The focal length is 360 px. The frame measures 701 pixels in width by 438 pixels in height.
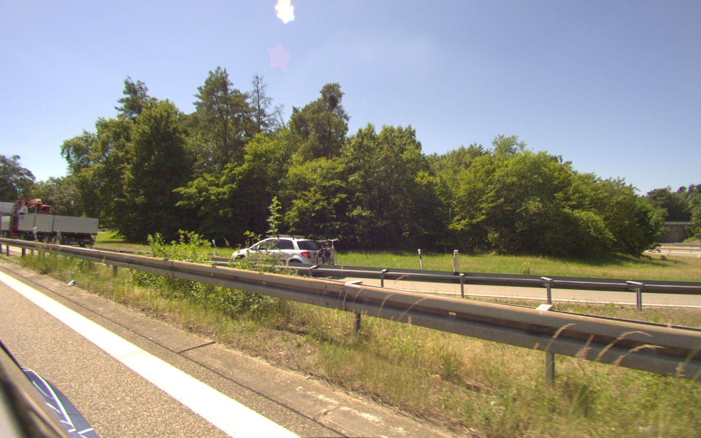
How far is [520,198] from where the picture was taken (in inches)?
1408

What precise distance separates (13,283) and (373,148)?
97.0ft

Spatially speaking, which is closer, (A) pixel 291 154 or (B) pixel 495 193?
(B) pixel 495 193

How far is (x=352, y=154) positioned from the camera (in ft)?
111

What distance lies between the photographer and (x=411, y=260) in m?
27.3

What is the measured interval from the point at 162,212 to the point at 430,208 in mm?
26333

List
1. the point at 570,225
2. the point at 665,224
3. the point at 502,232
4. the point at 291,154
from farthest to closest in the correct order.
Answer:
the point at 665,224 > the point at 291,154 > the point at 502,232 > the point at 570,225

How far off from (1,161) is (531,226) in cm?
9941

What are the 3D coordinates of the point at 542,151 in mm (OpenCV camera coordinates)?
(18594, -6051, 34311)

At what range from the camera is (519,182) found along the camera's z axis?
34582mm

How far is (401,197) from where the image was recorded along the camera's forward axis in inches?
1469

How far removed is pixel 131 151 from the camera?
3692 centimetres

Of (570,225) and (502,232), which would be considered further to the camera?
(502,232)

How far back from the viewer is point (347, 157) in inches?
1381

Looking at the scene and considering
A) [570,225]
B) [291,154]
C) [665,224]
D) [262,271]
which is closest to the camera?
[262,271]

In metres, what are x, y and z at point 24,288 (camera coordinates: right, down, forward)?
(-7.63, 1.64, 8.66)

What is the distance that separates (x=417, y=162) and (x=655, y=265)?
81.5 feet

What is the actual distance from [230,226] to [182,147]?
11.2 m

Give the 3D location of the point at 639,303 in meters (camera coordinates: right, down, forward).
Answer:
(8.10, 2.30, 10.01)

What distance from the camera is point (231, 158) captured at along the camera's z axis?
43.5m

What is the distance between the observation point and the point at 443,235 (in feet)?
112

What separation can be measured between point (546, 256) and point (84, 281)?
3565 centimetres

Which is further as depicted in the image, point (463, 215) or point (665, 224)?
point (665, 224)
